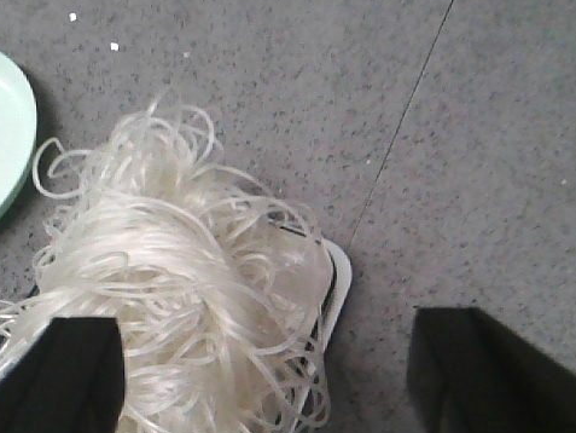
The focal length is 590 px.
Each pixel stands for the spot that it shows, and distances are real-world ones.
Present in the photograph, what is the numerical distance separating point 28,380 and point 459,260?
0.908 ft

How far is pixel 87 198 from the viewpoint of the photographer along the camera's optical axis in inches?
9.66

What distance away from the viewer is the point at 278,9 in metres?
0.428

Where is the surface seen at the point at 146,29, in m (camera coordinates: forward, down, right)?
(0.419, -0.134, -0.102)

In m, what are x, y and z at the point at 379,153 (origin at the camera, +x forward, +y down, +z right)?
(0.371, -0.039, 0.057)

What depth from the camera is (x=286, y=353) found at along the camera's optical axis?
0.806 ft

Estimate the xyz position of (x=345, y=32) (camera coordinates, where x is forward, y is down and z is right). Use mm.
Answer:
(417, -129, 41)

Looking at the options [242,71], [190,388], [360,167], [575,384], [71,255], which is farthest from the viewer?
[242,71]

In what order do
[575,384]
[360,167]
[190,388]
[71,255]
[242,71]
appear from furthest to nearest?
1. [242,71]
2. [360,167]
3. [71,255]
4. [190,388]
5. [575,384]

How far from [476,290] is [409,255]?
0.039 metres

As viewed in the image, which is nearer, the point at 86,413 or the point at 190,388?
the point at 86,413

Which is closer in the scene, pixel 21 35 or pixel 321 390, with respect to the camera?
pixel 321 390

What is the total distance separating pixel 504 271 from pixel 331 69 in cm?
16.9

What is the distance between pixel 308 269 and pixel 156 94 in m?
0.173

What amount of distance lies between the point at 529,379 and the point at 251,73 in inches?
13.19

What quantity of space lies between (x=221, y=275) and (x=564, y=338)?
201mm

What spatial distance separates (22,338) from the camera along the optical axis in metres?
0.217

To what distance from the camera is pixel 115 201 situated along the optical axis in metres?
0.231

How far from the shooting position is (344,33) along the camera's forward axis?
41.7 centimetres

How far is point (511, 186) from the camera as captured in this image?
0.360m

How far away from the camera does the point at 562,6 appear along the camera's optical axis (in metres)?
0.427

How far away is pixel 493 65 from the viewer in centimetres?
40.2

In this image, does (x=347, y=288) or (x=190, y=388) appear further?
(x=347, y=288)
